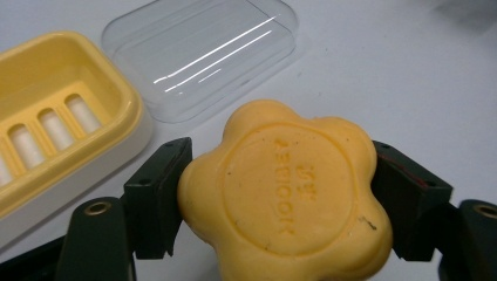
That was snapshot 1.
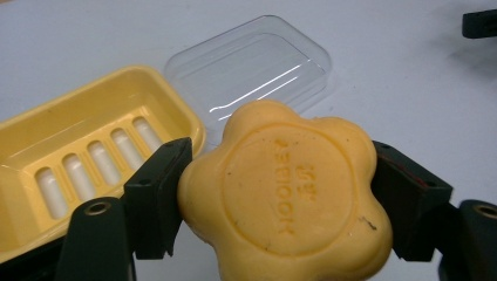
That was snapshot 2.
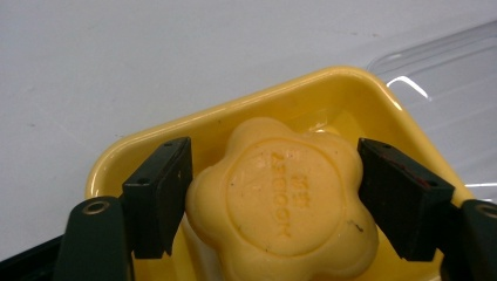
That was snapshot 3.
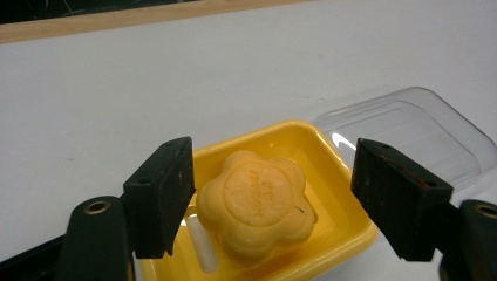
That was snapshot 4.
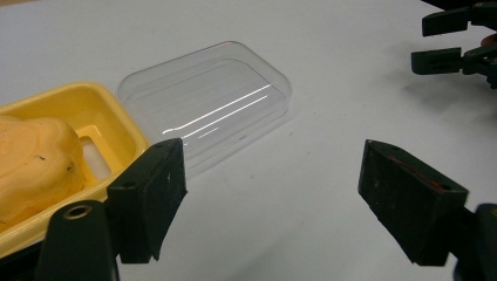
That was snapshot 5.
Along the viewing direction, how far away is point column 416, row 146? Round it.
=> Estimated at 30 cm.
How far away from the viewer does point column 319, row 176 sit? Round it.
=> 26 cm, roughly.
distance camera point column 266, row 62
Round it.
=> I'd say 35 cm.
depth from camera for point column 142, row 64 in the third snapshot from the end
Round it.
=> About 26 cm.
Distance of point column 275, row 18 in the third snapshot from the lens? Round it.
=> Point column 275, row 18 in the third snapshot sits about 29 cm away.
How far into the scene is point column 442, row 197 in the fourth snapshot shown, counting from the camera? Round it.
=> Close to 7 cm.
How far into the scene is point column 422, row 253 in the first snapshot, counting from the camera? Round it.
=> 7 cm, roughly.
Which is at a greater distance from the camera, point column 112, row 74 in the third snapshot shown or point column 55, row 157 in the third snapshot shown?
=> My answer is point column 112, row 74 in the third snapshot shown.
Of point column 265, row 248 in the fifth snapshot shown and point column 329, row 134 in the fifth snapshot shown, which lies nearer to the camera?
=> Point column 265, row 248 in the fifth snapshot shown is closest.
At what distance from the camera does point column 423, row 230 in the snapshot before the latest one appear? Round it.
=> About 7 cm from the camera.
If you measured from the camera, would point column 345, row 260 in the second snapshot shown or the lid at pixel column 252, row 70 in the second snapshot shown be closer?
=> That would be point column 345, row 260 in the second snapshot shown.
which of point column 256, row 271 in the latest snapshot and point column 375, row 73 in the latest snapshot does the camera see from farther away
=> Point column 375, row 73 in the latest snapshot, by depth.
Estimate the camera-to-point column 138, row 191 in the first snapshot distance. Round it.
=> 7 cm.
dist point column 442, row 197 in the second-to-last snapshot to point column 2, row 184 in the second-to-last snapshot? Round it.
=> About 34 cm, straight-line.
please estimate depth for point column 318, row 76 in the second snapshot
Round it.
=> Its depth is about 32 cm.
